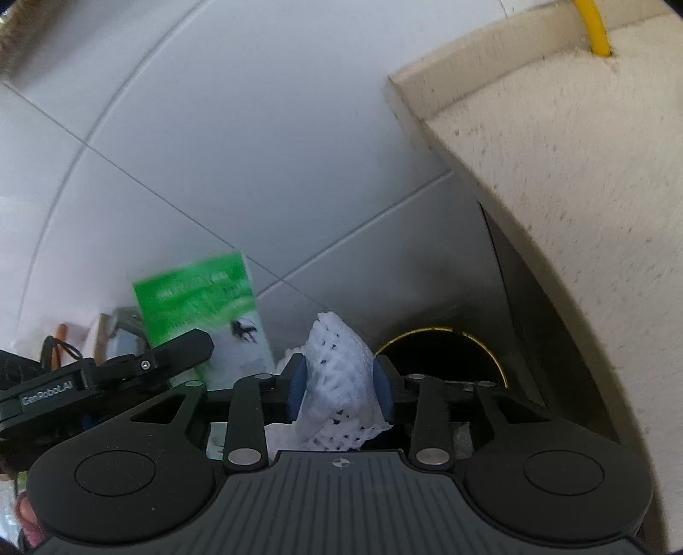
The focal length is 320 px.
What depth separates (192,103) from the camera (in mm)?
177

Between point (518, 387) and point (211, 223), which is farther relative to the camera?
point (518, 387)

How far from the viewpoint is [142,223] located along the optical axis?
0.784ft

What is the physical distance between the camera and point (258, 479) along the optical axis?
0.05m

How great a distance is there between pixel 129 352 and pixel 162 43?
11.53 inches

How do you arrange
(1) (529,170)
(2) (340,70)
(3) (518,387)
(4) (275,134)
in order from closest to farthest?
(1) (529,170), (2) (340,70), (4) (275,134), (3) (518,387)

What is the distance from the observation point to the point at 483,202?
0.598 ft

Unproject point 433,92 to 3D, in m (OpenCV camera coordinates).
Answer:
(0.065, -0.143, 0.196)

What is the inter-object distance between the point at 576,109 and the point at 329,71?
0.560 feet

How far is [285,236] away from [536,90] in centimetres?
25.2

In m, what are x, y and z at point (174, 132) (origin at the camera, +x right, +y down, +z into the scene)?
(-0.125, -0.113, 0.190)

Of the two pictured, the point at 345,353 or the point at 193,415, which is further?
the point at 345,353

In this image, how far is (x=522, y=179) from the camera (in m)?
0.15

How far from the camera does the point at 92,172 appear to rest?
0.606ft

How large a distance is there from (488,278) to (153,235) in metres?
0.42

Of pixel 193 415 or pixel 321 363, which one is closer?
pixel 193 415

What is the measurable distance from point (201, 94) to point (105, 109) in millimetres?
76

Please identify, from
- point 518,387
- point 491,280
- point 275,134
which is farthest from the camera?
point 518,387

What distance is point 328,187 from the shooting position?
265mm

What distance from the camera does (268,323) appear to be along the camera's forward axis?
394mm

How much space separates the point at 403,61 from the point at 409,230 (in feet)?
0.57

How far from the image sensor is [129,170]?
0.20 m

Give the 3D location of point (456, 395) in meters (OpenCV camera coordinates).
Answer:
(0.033, 0.032, 0.086)
